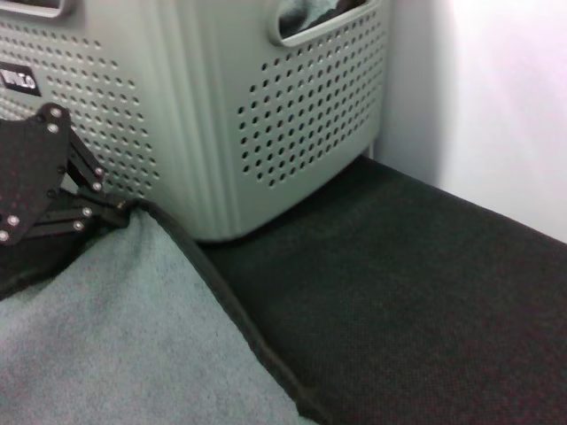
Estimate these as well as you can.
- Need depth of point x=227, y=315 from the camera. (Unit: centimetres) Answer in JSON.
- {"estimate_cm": 30.6}
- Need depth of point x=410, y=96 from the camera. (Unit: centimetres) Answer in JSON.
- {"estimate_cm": 46.3}
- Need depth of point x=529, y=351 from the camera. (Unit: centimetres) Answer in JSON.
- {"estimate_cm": 27.8}
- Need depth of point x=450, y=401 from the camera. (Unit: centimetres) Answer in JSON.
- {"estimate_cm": 25.4}
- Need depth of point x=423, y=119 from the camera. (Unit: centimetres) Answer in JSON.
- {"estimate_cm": 46.4}
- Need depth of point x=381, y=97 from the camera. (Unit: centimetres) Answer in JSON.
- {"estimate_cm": 46.2}
